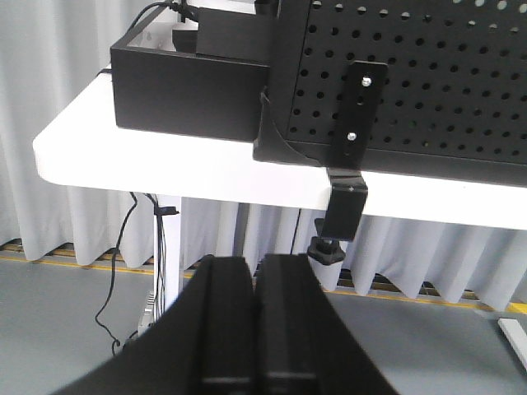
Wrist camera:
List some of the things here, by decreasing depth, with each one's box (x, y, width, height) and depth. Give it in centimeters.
white power strip: [498, 318, 29, 51], 132.2 cm
white curtain: [0, 0, 527, 309], 100.4 cm
black metal box: [110, 8, 158, 134], 35.4 cm
black perforated metal panel: [287, 0, 240, 164], 31.9 cm
black clamp: [308, 62, 80, 203], 31.6 cm

